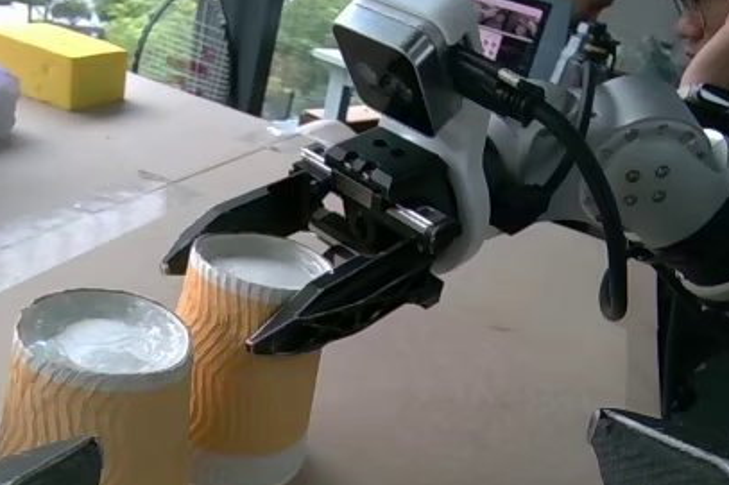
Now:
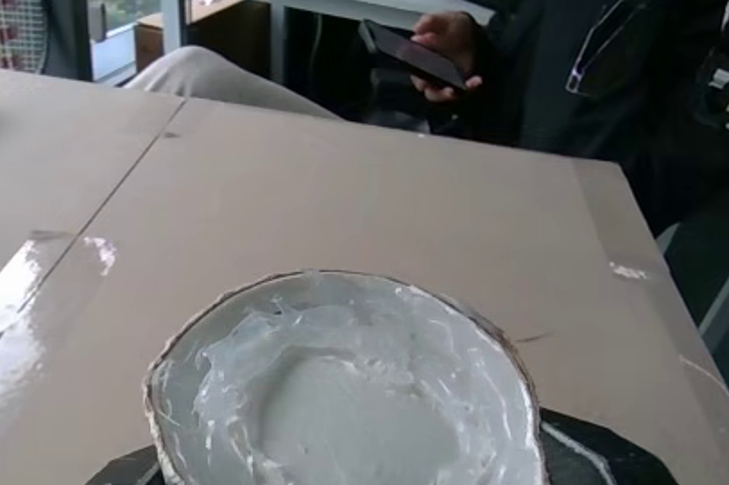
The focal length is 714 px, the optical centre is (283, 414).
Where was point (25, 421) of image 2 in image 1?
[82, 257]
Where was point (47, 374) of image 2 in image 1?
[110, 241]
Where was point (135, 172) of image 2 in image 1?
[235, 161]
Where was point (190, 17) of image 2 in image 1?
[347, 111]
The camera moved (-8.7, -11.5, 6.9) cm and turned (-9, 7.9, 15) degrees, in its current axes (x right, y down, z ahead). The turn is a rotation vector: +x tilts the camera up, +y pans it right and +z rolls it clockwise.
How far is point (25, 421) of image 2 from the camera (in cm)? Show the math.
In image 1: (82, 257)
Lens distortion: small
With the camera's turn undone = (82, 257) rotated by (9, -7.9, -15) degrees = (-94, 201)
Disparity in y = 201 − 421 = -220 px
Pixels from centre = 201 − 414 = -213 px
Depth = (focal length × move down − pixels from centre × move ahead) / disparity = (714 × (-11.5) − (-213) × 6.9) / (-220) = (-8211 − (-1469.7)) / (-220) = -6741.3 / (-220) = 30.6 cm
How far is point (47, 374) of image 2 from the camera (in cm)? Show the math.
In image 1: (110, 241)
Lens distortion: small
With the camera's turn undone = (110, 241) rotated by (9, -7.9, -15) degrees = (-68, 176)
Disparity in y = 176 − 374 = -198 px
Pixels from centre = 176 − 414 = -238 px
Depth = (focal length × move down − pixels from centre × move ahead) / disparity = (714 × (-11.5) − (-238) × 6.9) / (-198) = (-8211 − (-1642.2)) / (-198) = -6568.8 / (-198) = 33.2 cm
